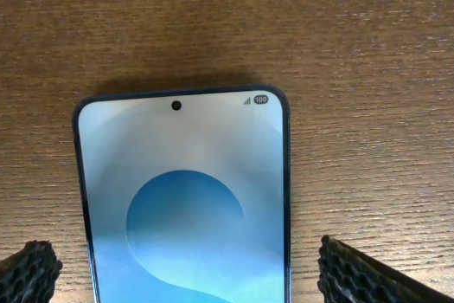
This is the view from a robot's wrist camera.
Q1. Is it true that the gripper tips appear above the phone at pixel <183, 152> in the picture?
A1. No.

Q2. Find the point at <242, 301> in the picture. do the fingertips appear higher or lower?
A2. The fingertips are higher in the picture.

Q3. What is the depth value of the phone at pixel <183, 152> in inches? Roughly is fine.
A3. Close to 4 inches.

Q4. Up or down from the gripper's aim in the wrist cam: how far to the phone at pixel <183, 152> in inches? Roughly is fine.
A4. Moving 1 inch up aligns it.

